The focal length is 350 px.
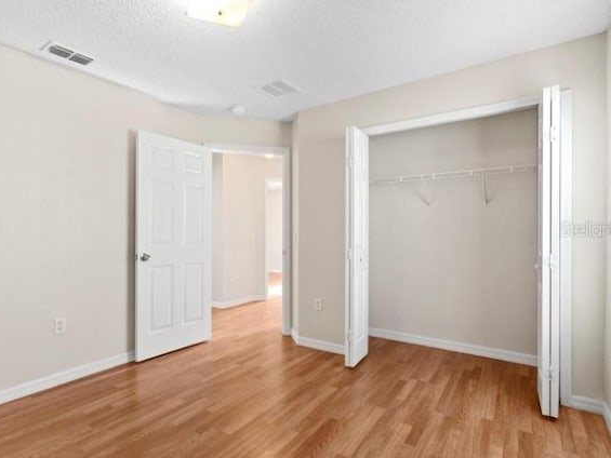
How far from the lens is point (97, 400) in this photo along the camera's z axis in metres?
2.51

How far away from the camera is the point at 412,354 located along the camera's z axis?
3442mm

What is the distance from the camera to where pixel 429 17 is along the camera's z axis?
85.8 inches

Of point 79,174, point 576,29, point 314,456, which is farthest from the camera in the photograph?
point 79,174

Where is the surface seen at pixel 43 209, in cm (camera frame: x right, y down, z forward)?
(-201, -15, 268)

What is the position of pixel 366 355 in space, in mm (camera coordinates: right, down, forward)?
(578, 1215, 3393)

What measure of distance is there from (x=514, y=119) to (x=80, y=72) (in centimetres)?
378

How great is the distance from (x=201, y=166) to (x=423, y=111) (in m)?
2.27

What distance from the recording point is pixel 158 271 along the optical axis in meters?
3.38

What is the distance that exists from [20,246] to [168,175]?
1340mm

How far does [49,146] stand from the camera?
2.72 meters

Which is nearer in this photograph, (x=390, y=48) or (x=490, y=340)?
(x=390, y=48)

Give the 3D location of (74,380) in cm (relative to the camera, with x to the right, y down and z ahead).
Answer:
(-187, 123, 283)

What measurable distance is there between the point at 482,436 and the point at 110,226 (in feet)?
10.6

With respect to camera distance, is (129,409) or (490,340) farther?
(490,340)

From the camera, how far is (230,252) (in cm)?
563

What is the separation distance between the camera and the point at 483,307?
3.42m

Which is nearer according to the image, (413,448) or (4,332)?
(413,448)

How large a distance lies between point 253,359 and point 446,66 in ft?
9.97

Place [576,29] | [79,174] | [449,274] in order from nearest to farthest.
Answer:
[576,29] → [79,174] → [449,274]

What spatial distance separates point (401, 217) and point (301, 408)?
89.5 inches

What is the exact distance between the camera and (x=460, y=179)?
3543 mm

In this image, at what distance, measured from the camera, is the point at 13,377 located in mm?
2505
